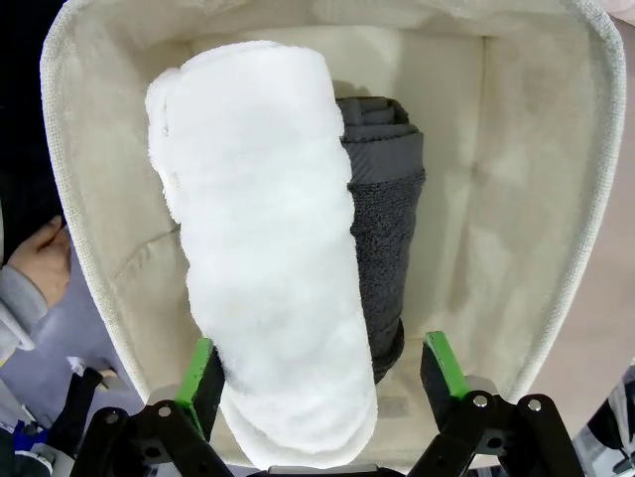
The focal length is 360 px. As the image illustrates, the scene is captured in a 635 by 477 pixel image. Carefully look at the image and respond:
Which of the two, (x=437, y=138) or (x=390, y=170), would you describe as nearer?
(x=390, y=170)

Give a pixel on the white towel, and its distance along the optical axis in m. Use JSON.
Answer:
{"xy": [269, 249], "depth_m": 0.115}

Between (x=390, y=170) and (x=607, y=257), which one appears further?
(x=607, y=257)

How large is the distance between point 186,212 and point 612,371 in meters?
0.538

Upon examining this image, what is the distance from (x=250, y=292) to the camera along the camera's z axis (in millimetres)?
118

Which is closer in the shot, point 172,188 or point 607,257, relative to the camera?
point 172,188

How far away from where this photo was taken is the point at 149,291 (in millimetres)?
189

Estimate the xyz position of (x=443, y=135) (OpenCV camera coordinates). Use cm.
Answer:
(8.6, -7.4, 22.9)

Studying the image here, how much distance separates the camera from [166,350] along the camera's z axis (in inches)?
8.17

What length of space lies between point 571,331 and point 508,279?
0.216 meters

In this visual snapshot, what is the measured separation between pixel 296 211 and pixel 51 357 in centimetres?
231.1

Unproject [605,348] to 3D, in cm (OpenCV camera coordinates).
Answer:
(35.6, 12.9, 32.8)

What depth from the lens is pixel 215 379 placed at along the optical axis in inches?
4.79

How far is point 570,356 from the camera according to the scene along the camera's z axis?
13.15 inches

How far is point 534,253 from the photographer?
163 mm

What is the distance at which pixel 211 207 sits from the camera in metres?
0.111

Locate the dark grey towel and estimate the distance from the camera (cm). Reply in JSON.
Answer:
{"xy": [382, 229], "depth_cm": 19.1}

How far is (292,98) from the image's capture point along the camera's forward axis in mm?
106

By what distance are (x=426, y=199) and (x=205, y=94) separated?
19.1cm
